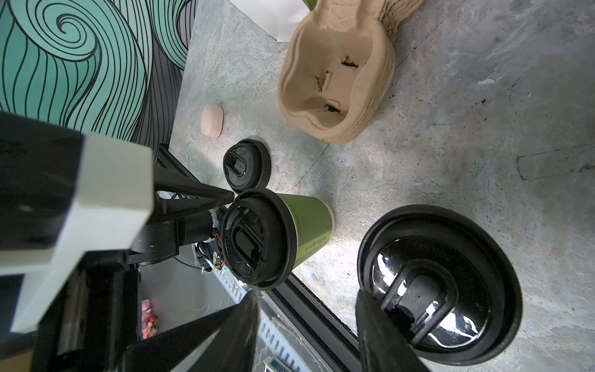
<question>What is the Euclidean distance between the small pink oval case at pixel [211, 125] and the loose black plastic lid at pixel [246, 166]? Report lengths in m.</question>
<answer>approximately 0.131 m</answer>
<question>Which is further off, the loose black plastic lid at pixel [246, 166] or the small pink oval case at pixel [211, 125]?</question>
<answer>the small pink oval case</answer>
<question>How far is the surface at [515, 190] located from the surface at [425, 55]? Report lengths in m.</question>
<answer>approximately 0.143 m</answer>
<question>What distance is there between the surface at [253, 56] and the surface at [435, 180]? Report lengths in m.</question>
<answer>approximately 0.336 m</answer>
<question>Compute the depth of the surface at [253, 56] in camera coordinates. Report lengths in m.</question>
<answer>approximately 0.363 m</answer>
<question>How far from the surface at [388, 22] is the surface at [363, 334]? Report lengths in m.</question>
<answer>approximately 0.214 m</answer>
